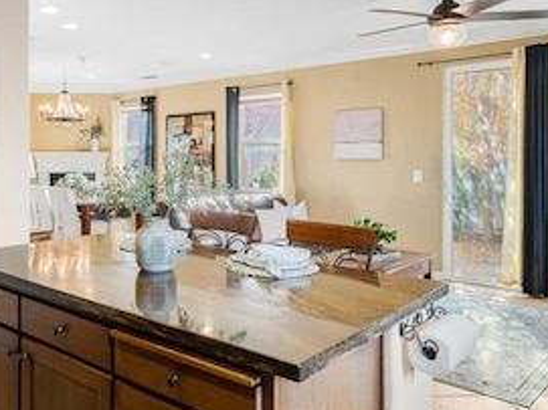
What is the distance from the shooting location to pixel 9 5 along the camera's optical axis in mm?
3407

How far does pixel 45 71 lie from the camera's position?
749 cm

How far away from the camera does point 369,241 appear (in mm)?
2662

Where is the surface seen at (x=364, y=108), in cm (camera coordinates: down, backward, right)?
(-118, -661, 101)

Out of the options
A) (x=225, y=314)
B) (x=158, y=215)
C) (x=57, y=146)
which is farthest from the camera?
(x=57, y=146)

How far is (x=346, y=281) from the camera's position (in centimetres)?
202

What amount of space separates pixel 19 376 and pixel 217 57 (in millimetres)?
5628

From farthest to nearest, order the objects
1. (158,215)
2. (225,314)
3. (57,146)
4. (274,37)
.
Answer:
(57,146)
(274,37)
(158,215)
(225,314)

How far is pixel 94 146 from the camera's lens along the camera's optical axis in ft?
30.3

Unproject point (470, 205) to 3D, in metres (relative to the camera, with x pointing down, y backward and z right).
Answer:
(-0.03, -6.16, 2.00)

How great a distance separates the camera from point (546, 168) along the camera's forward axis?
18.3 ft

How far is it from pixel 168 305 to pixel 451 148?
5081 millimetres

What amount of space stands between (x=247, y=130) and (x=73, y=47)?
9.03 feet

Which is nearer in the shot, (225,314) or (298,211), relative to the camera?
(225,314)

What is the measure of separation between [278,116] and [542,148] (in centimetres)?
317

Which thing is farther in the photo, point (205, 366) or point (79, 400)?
point (79, 400)

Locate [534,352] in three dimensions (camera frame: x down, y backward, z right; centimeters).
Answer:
(101, -420, 175)

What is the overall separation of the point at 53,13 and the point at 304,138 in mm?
3633

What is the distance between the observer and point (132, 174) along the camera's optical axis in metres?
2.04

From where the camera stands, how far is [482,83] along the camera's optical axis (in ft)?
19.6

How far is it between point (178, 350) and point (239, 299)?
0.35 metres

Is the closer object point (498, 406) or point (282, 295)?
point (282, 295)

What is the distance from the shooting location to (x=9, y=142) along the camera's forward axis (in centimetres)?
349
